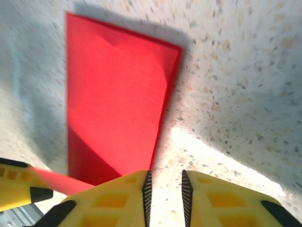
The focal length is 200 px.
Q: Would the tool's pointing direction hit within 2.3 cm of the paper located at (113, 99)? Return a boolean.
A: False
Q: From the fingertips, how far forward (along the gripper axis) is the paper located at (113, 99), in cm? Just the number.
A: 5.8
